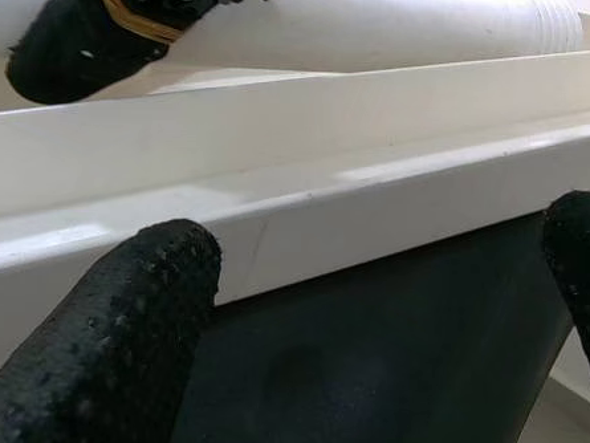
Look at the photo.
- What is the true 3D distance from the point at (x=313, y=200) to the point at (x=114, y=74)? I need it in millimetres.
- 65 millimetres.
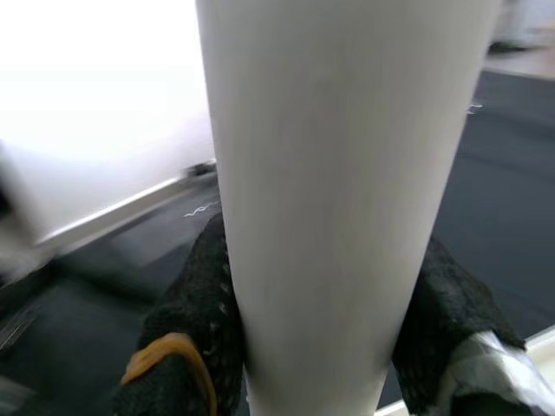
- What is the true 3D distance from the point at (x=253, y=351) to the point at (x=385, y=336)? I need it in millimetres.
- 24 millimetres.
